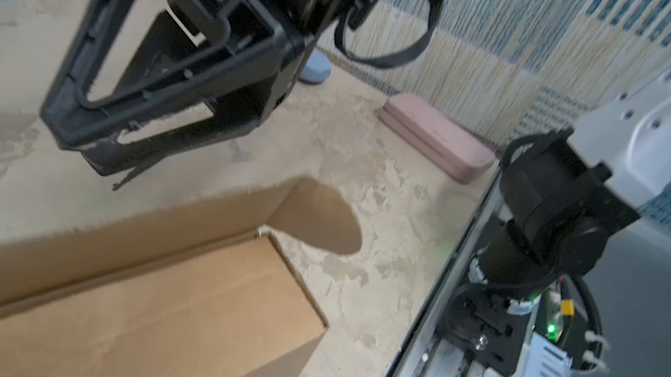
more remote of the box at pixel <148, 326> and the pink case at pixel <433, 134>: the pink case
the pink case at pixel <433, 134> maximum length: 16.5 cm
